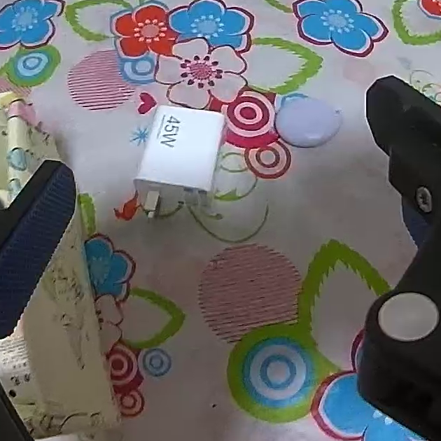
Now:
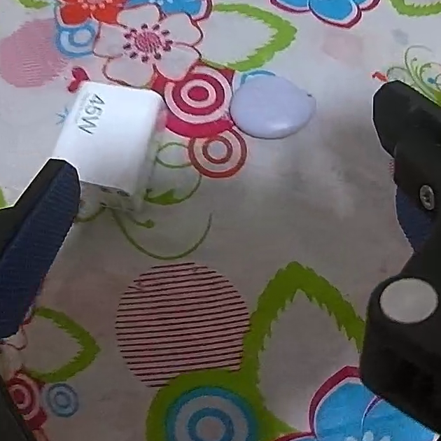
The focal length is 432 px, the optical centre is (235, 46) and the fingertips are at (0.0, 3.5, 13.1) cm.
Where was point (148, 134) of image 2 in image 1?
[217, 146]
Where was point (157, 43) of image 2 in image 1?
[209, 72]
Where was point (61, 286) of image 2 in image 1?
[151, 270]
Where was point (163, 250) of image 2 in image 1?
[231, 235]
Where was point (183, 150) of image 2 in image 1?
[241, 158]
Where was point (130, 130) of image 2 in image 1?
[203, 143]
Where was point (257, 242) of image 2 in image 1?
[303, 225]
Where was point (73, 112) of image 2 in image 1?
[155, 130]
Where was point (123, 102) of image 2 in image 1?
[195, 121]
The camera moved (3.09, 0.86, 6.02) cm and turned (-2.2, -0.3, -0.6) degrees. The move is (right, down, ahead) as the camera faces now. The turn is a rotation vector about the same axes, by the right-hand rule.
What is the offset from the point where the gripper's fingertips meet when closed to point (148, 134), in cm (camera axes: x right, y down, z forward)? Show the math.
In image 1: (217, 146)
Lens distortion: small
Without the rotation = (217, 146) rotated by (2.2, 0.3, 0.6) degrees = (218, 128)
Disparity in x = 218 - 148 = 70 px
Pixels from centre = 218 - 235 = -17 px
Depth = (focal length · move right - pixels from centre · move ahead) / disparity = (432 · 3.09 - (-17) · 6.02) / 70 = (1334.88 - (-102.34)) / 70 = 1437.22 / 70 = 20.5 cm
Right of the camera ≈ -4.2 cm
Down from the camera ≈ 4.3 cm
Offset = (right, down, depth) - fingertips = (-4.2, 4.3, 20.5) - (0.0, 3.5, 13.1) = (-4.2, 0.8, 7.4) cm
Between the fingers? no
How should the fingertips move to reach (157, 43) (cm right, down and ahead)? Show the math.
In image 1: (209, 72)
Lens distortion: small
Without the rotation = (209, 72) rotated by (2.2, 0.3, 0.6) degrees = (211, 55)
Disparity in x = 211 - 157 = 54 px
Pixels from centre = 211 - 235 = -24 px
Depth = (focal length · move right - pixels from centre · move ahead) / disparity = (432 · 3.09 - (-24) · 6.02) / 54 = (1334.88 - (-144.48)) / 54 = 1479.36 / 54 = 27.4 cm
Right of the camera = (x - centre x) · depth / focal length = (157 - 235) · 27.4 / 432 = -4.9 cm
Down from the camera = (y - centre y) · depth / focal length = (43 - 46) · 27.4 / 432 = -0.2 cm
Offset = (right, down, depth) - fingertips = (-4.9, -0.2, 27.4) - (0.0, 3.5, 13.1) = (-4.9, -3.7, 14.3) cm
Between the fingers? no
